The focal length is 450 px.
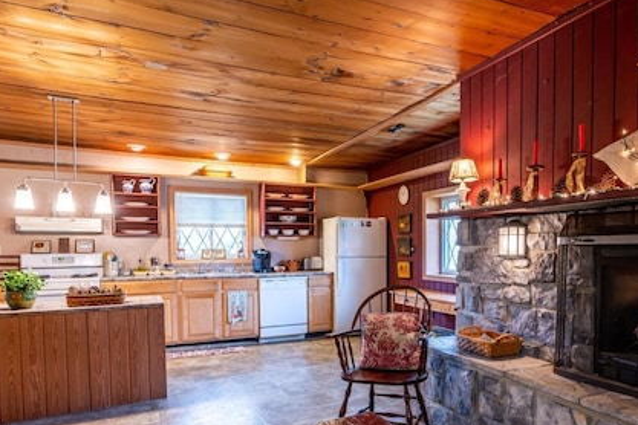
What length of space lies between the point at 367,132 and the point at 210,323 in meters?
3.01

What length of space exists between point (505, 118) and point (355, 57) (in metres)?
1.03

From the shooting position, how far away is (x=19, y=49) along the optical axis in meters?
3.08

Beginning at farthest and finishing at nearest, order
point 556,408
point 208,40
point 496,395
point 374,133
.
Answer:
point 374,133
point 208,40
point 496,395
point 556,408

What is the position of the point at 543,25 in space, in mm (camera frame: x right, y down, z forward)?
(1251, -1031, 2440)

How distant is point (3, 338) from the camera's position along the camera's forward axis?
3.37 metres

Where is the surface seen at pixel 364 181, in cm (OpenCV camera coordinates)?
(76, -47, 706)

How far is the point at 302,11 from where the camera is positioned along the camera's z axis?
8.02ft

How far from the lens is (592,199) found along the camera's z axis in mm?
1898

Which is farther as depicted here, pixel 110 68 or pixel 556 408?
pixel 110 68

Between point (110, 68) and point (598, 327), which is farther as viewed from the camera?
point (110, 68)

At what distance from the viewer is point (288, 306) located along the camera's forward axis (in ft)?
19.3

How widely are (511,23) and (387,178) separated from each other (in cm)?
356

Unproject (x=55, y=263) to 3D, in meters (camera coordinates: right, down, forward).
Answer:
(-2.97, 0.62, 5.57)

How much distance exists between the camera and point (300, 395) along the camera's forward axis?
3635 millimetres

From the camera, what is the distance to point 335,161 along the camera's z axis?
640 cm

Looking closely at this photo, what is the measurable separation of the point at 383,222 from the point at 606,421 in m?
4.63

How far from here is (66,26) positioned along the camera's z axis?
275 centimetres

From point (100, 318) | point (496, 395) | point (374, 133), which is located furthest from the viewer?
point (374, 133)

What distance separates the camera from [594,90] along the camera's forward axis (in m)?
2.18

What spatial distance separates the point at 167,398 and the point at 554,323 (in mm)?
3050

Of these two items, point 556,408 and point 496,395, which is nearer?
point 556,408

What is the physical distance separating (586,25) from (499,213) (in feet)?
3.48
